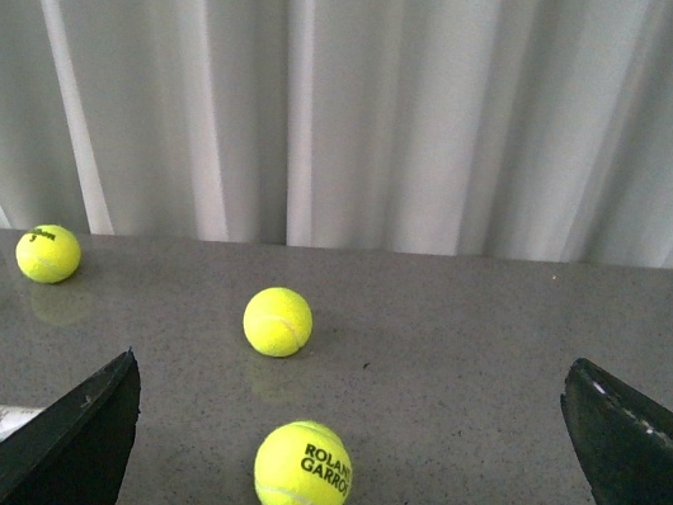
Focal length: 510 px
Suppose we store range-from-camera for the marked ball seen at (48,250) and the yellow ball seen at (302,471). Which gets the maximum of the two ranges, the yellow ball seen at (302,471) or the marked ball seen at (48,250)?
The marked ball

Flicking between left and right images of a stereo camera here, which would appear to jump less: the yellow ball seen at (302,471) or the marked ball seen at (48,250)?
The marked ball

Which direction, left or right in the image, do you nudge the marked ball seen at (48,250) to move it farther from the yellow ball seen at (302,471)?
Left

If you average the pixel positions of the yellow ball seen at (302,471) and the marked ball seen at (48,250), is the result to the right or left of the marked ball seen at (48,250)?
Right

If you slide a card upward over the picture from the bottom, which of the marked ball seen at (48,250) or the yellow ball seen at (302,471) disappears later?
The marked ball

